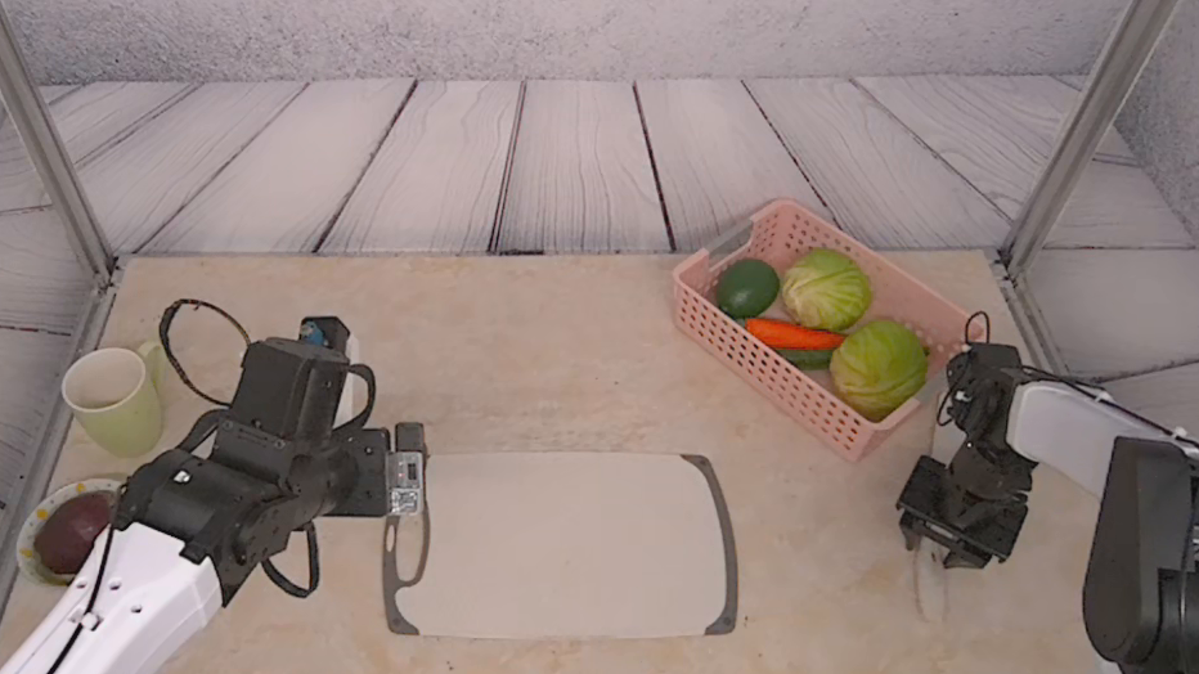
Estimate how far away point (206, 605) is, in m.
0.52
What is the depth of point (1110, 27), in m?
1.03
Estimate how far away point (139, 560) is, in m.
0.51
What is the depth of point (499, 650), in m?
0.91
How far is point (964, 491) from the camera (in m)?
0.84
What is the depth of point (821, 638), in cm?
91.4
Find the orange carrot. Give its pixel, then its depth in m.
(784, 336), 1.123 m
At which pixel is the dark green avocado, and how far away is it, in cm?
(746, 288), 115.0 cm
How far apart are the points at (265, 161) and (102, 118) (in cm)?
18.7
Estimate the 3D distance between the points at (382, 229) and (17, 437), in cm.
48.8
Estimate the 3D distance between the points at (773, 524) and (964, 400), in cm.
26.7
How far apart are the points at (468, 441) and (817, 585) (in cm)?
38.7
